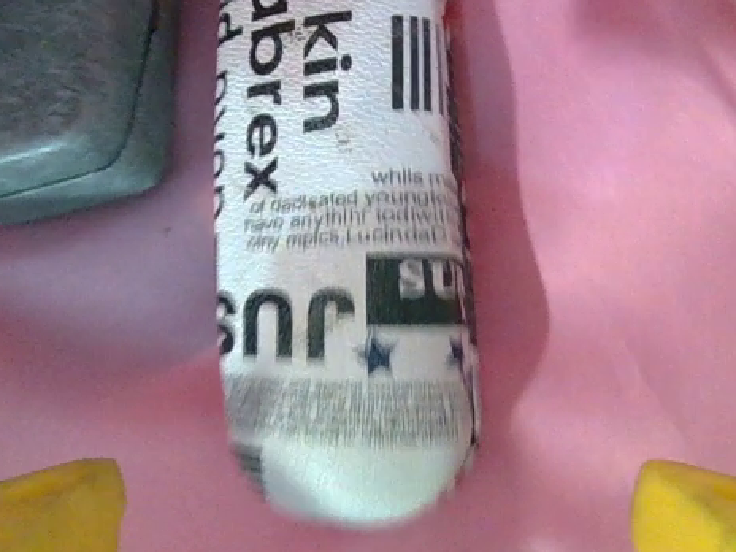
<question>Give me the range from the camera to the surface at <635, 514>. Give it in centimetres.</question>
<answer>Somewhere near 9.4 cm.</answer>
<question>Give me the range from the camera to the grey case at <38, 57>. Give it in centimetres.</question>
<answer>Somewhere near 15.8 cm.</answer>
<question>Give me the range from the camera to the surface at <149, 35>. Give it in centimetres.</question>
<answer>Somewhere near 16.7 cm.</answer>
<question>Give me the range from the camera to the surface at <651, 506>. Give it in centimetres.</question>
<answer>Somewhere near 8.9 cm.</answer>
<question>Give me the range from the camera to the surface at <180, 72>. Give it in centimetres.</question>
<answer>Somewhere near 18.2 cm.</answer>
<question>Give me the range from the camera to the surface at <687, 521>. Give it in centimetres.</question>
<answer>Somewhere near 7.9 cm.</answer>
